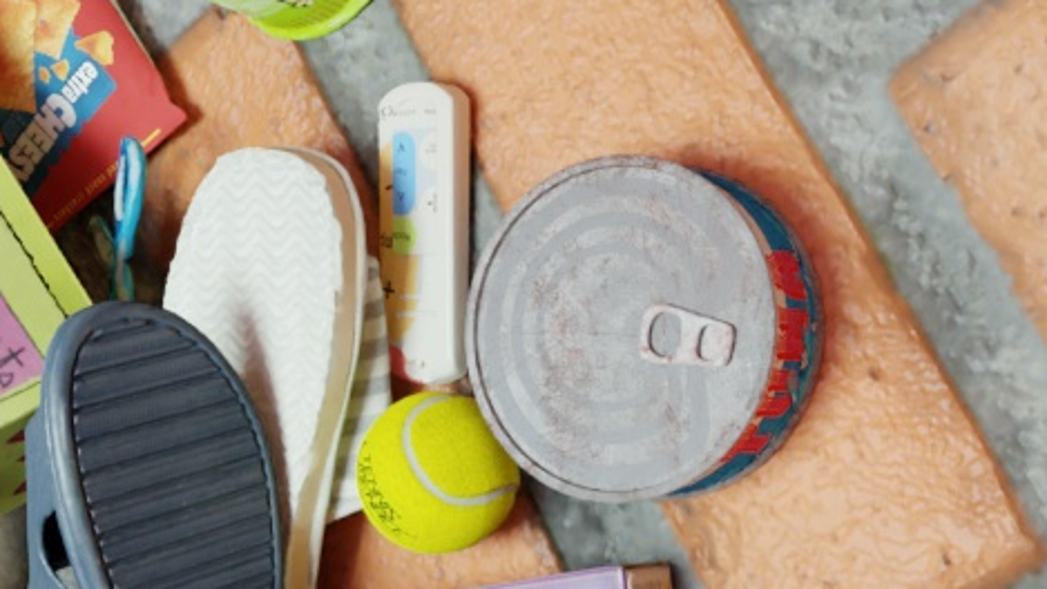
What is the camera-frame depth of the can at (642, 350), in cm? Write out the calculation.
Opposite edges: (466, 329), (821, 329)
Real span parallel to the image plane ≈ 13.5 cm
Apparent span = 821 − 466 = 355 px
Focal length ≈ 2050 px
Distance = focal length × real span / apparent span = 2050 × 13.5 / 355 = 78.0 cm
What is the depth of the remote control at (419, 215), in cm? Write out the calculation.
Opposite edges: (423, 81), (423, 387)
Real span parallel to the image plane ≈ 12.8 cm
Apparent span = 387 − 81 = 306 px
Distance = focal length × real span / apparent span = 2050 × 12.8 / 306 = 85.8 cm
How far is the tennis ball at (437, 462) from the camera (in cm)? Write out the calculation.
Opposite edges: (355, 474), (520, 475)
Real span parallel to the image plane ≈ 6.6 cm
Apparent span = √((520 − 355)² + (475 − 474)²) = 165 px
Distance = focal length × real span / apparent span = 2050 × 6.6 / 165 = 82.0 cm
